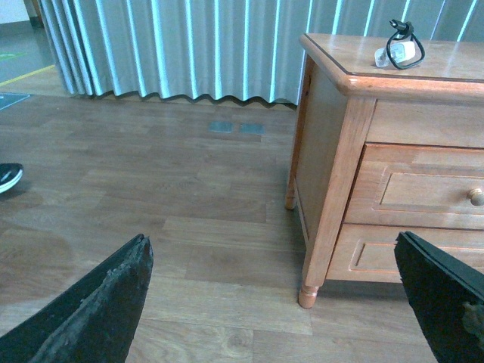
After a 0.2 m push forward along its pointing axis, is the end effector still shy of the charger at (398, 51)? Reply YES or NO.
YES.
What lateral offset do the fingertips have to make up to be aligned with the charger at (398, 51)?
Right: 0.194 m.
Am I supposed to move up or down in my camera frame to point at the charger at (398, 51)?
Up.
